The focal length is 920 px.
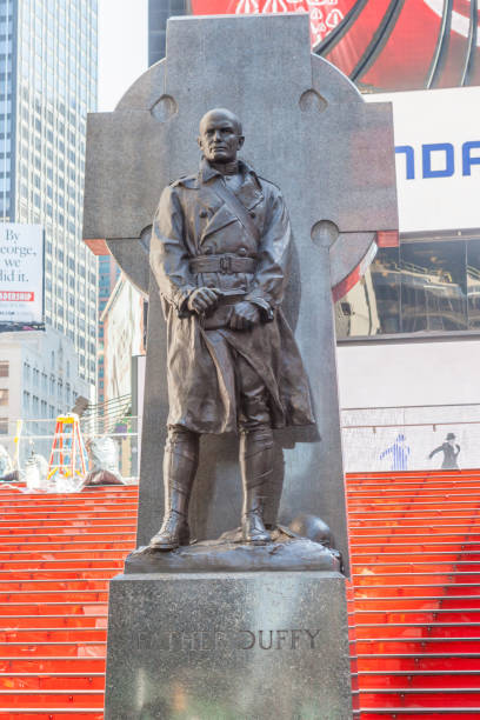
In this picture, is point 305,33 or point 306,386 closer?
point 306,386

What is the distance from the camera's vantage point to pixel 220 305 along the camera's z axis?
17.1 ft

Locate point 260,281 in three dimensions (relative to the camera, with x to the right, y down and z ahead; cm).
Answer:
(12, -44, 525)

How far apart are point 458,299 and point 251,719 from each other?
22.6 meters

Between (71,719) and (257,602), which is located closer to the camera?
(257,602)

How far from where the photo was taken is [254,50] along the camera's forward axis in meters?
6.50

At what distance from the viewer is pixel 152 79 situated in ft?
21.5

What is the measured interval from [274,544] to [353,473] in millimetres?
9957

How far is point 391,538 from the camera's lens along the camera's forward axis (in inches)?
408

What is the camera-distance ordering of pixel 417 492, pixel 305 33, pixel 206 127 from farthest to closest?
1. pixel 417 492
2. pixel 305 33
3. pixel 206 127

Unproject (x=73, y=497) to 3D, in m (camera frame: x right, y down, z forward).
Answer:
(-2.68, 2.21, 14.88)

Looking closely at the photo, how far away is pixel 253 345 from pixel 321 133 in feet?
6.44

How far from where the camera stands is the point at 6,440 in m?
21.8

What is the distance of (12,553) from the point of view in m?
10.9

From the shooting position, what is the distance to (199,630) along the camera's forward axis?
4613 mm

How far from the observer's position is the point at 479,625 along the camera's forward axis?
7.86 meters

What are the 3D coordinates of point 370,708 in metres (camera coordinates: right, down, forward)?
(0.93, 2.50, 6.62)

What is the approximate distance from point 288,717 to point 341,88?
413cm

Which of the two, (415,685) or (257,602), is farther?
(415,685)

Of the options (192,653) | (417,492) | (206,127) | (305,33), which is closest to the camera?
(192,653)

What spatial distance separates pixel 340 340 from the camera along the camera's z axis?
85.2 ft

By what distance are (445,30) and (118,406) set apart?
694 inches

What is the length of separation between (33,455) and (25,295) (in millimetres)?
25124
